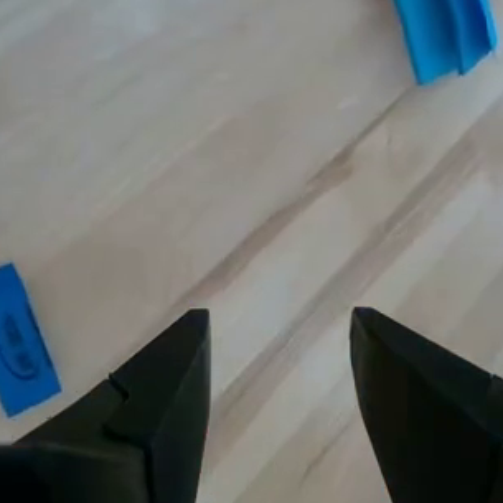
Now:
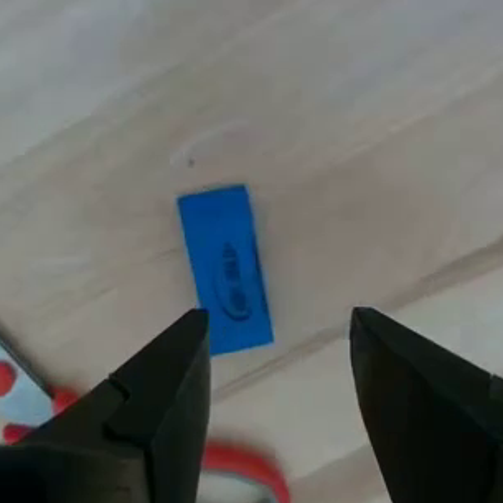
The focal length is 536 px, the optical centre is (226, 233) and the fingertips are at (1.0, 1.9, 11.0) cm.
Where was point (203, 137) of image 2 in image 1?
out of view
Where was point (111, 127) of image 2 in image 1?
out of view
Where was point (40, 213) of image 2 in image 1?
out of view
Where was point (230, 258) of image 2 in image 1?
[11, 326]
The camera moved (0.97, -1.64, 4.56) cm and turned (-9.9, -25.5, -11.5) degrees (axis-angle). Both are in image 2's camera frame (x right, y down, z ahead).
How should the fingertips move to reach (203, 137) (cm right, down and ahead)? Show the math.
Match in image 1: out of view, so can't triangulate
Depth ≈ 15.6 cm
Right of the camera = (x - centre x) * depth / focal length = (203 - 226) * 15.6 / 536 = -0.7 cm
Down from the camera = (y - centre y) * depth / focal length = (137 - 233) * 15.6 / 536 = -2.8 cm
From the fingertips = (right, down, depth) - fingertips = (-0.7, -2.8, 15.6) - (1.0, 1.9, 11.0) = (-1.7, -4.7, 4.6) cm
Is that point where the fingertips would close? no
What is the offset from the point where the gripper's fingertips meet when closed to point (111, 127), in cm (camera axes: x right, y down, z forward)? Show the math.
Match in image 1: out of view, so can't triangulate
Depth ≈ 15.3 cm
Right of the camera = (x - centre x) * depth / focal length = (111 - 226) * 15.3 / 536 = -3.3 cm
Down from the camera = (y - centre y) * depth / focal length = (127 - 233) * 15.3 / 536 = -3.0 cm
From the fingertips = (right, down, depth) - fingertips = (-3.3, -3.0, 15.3) - (1.0, 1.9, 11.0) = (-4.3, -4.9, 4.3) cm
Is that point where the fingertips would close? no
